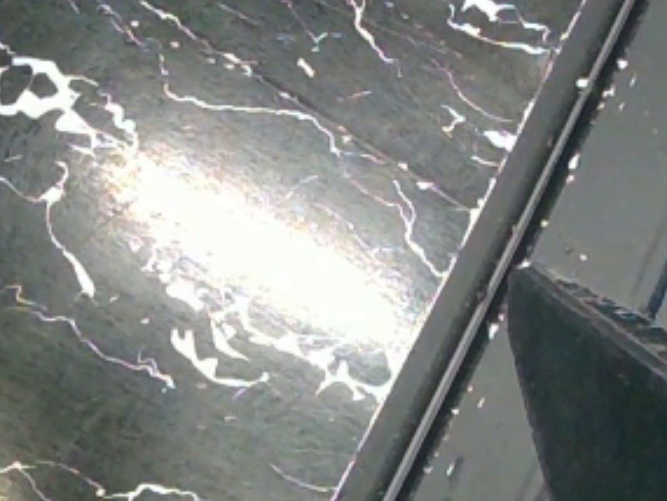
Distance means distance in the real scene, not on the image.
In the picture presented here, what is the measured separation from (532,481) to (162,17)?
23.3 cm

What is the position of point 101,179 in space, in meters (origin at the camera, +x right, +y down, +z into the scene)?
(-0.086, -0.026, 0.331)

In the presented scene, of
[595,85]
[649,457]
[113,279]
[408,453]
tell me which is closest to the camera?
[649,457]

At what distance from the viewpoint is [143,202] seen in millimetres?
336

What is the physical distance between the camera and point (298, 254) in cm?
35.3

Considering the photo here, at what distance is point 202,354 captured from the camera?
341 mm

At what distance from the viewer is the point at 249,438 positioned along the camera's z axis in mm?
346

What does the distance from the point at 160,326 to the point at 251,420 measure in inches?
1.93

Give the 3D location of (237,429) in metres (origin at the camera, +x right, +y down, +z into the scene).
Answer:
(-0.036, 0.066, 0.345)

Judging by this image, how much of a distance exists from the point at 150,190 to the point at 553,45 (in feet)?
0.593

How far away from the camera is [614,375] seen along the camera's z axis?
11.5 centimetres

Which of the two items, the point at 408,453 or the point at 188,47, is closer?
the point at 188,47

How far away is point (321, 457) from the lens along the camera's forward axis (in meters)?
0.354

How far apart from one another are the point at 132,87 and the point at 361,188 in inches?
3.83

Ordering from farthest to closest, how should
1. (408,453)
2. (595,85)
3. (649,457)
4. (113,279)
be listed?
(595,85) → (408,453) → (113,279) → (649,457)

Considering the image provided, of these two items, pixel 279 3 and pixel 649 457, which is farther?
pixel 279 3

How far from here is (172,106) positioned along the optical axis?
1.114ft

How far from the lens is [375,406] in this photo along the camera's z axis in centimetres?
36.1

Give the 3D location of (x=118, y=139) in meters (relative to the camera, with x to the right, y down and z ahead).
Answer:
(-0.081, -0.041, 0.333)

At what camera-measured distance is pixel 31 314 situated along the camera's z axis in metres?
0.323

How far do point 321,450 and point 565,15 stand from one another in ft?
0.679

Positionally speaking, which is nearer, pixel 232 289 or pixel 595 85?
pixel 232 289

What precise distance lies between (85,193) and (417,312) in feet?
0.449
